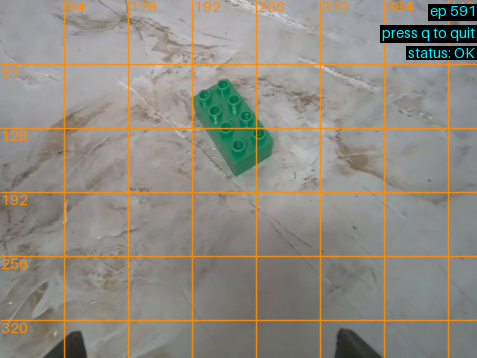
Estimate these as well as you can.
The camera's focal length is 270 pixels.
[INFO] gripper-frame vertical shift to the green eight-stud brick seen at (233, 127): Up by 40 millimetres
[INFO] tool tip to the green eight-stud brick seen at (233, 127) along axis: 124 millimetres
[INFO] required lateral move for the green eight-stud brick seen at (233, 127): Right
